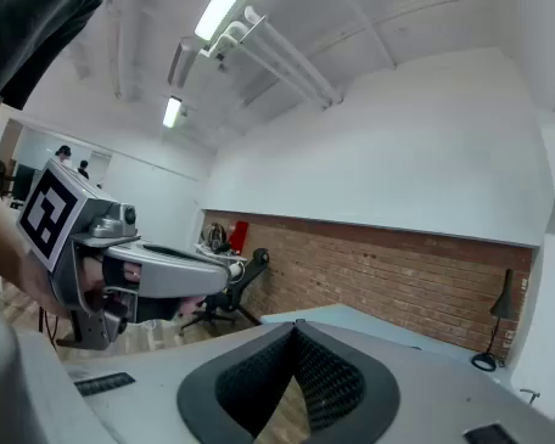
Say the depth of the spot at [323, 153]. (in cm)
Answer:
175.5
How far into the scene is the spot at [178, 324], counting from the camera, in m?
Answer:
1.707
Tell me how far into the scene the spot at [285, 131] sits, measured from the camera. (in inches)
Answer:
94.6
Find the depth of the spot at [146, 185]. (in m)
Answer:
3.888
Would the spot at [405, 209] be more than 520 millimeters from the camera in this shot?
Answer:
yes
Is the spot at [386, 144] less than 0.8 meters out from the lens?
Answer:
no
